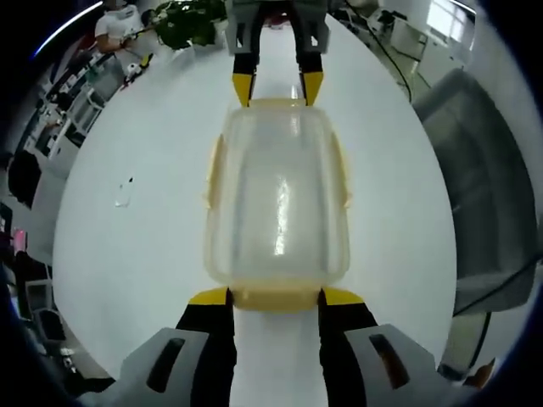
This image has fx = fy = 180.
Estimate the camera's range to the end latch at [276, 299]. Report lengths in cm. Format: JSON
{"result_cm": 10.8}
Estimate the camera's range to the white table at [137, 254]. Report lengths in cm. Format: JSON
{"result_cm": 22.0}
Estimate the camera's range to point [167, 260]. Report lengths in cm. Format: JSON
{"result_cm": 21.4}
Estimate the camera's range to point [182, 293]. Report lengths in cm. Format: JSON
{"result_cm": 19.8}
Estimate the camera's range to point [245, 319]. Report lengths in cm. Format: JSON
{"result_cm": 18.3}
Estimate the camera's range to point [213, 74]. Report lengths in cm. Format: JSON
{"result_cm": 36.1}
